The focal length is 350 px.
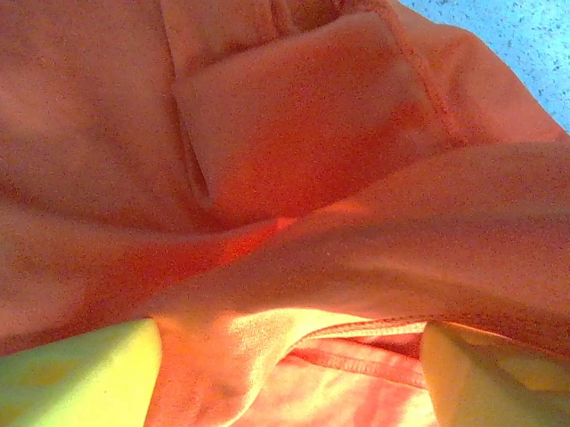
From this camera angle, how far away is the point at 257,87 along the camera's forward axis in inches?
5.84

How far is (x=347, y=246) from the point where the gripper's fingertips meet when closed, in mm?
30

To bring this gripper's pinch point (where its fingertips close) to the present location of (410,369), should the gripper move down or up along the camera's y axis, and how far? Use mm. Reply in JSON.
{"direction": "down", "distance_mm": 57}

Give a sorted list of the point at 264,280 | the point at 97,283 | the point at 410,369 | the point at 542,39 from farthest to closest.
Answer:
the point at 542,39 > the point at 410,369 > the point at 97,283 > the point at 264,280

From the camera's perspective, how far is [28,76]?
0.154m

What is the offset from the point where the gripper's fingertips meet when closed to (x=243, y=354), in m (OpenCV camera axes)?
(-0.015, 0.013, 0.022)

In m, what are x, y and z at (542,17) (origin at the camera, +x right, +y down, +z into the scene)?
(0.197, -0.149, 0.262)

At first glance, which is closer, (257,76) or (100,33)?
(257,76)

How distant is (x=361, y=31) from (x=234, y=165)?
0.279ft

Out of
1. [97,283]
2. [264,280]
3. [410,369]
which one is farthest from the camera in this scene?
[410,369]

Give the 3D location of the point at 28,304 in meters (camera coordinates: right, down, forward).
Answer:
(-0.103, 0.037, 0.138)

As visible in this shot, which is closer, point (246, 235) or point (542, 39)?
point (246, 235)

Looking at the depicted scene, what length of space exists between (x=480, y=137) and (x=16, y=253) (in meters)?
0.242

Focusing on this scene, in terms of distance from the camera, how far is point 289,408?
19.7 cm

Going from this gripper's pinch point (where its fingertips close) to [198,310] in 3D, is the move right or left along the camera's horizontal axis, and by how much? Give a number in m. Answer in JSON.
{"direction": "left", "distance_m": 0.028}

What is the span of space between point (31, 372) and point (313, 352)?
149 millimetres

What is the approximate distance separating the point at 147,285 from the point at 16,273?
5.0 cm

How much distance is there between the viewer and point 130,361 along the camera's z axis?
0.256 feet

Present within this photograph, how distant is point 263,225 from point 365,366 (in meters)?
0.109

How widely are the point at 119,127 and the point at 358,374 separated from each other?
0.186 meters

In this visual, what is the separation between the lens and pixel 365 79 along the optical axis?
16.5 centimetres

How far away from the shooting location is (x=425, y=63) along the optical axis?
179mm

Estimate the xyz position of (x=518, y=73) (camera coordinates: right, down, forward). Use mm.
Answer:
(173, -103, 254)

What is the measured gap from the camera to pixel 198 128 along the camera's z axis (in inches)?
5.95

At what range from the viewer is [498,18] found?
0.254 m

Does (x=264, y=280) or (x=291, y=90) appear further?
(x=291, y=90)

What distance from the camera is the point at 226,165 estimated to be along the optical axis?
0.495ft
